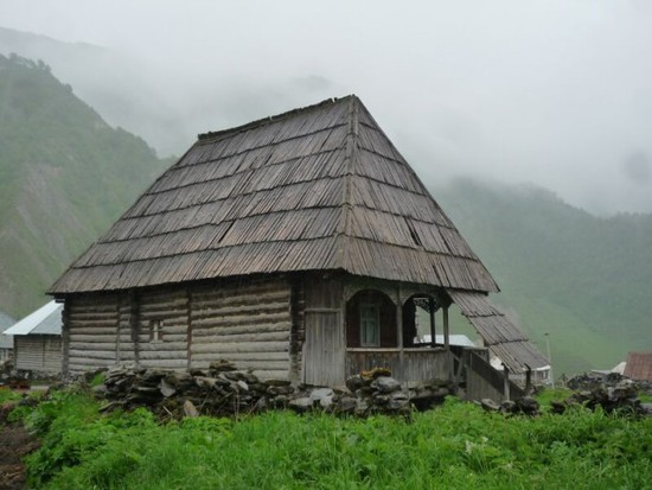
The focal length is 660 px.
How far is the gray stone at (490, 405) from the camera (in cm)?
1104.3
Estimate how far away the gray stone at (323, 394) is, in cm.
1086.7
